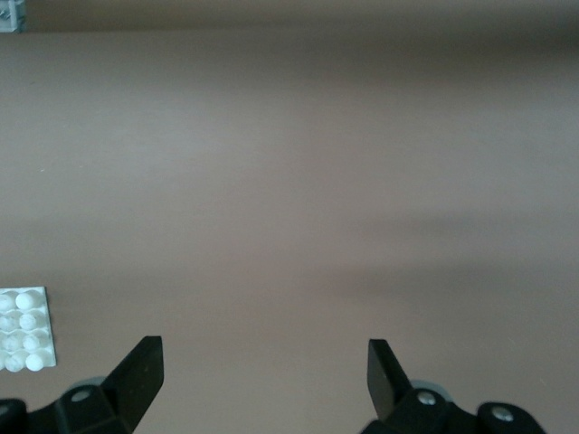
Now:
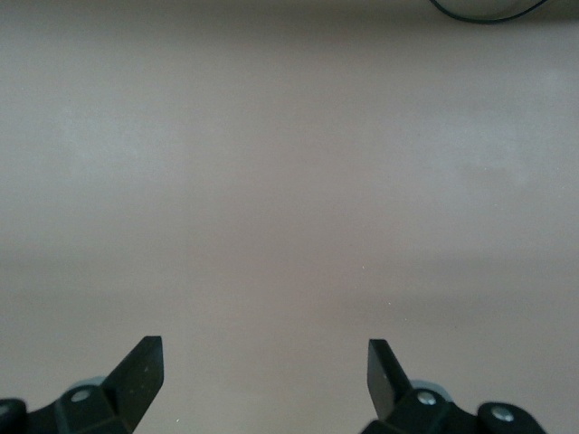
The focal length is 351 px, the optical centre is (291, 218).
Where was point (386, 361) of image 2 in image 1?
on the gripper
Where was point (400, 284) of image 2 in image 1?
[562, 361]
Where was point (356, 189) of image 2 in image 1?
[511, 252]
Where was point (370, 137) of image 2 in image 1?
[529, 191]
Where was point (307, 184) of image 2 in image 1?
[451, 248]
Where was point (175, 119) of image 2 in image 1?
[296, 177]
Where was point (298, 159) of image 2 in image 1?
[442, 219]
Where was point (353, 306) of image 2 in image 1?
[503, 386]
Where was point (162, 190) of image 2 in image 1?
[282, 257]
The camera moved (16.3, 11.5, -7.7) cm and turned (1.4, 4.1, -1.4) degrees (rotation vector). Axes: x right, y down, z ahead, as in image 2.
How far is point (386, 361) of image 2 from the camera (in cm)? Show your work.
Match in image 1: it moves with the camera, so can't triangulate
Depth by eye ≈ 12.6 cm
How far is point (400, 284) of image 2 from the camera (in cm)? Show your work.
Match in image 1: (562, 361)
Lens distortion: small
Corrected for the turn = (562, 361) rotated by (-1.4, -4.1, 1.4) degrees = (523, 370)
Shift in x = 523 − 400 = 123 px
Pixels from centre = 523 − 291 = 232 px
Depth = (focal length × move right − pixels from centre × move ahead) ÷ shift = (351 × 16.3 − 232 × (-7.7)) ÷ 123 = (5721.3 − (-1786.4)) ÷ 123 = 7507.7 ÷ 123 = 61.0 cm
